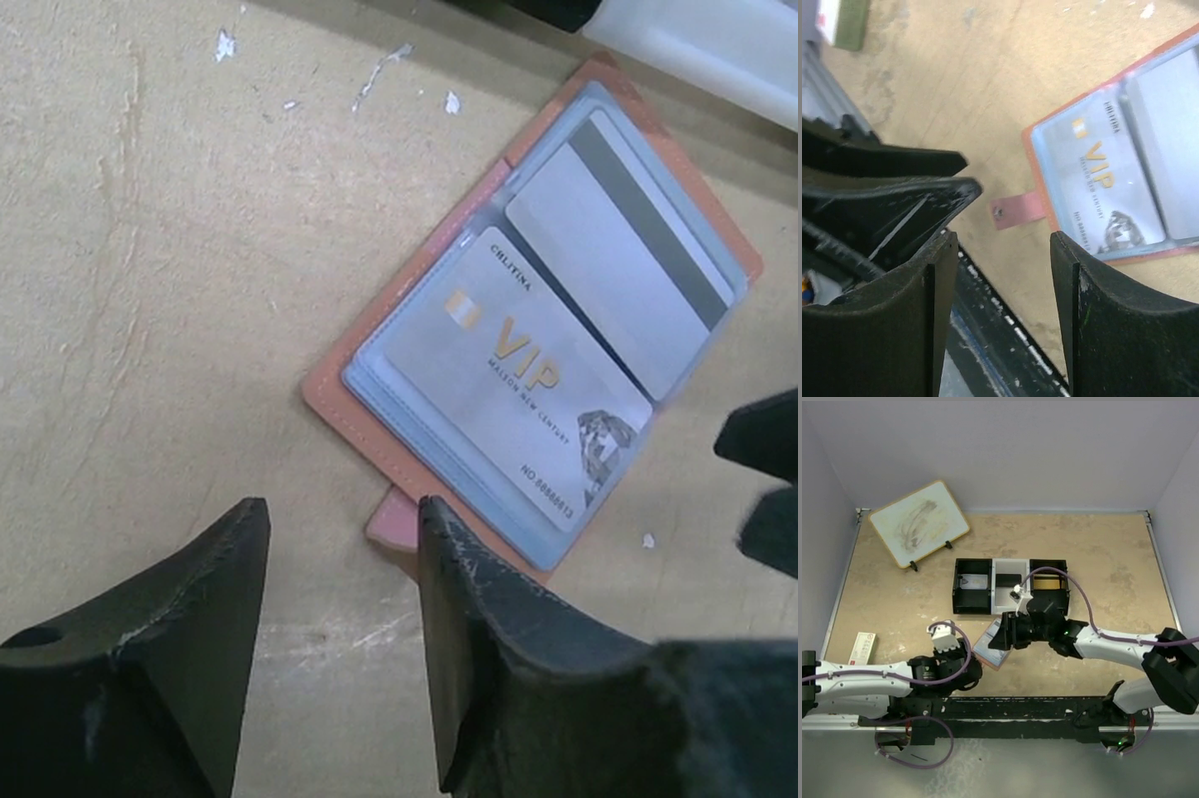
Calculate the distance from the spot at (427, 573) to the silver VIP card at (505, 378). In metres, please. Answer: 0.09 metres
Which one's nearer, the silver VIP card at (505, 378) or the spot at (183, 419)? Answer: The spot at (183, 419)
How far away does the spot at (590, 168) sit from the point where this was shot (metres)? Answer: 0.22 metres
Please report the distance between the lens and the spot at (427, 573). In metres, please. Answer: 0.13 metres
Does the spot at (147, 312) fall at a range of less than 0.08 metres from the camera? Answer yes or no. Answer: No
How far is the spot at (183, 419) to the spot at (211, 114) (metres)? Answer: 0.08 metres
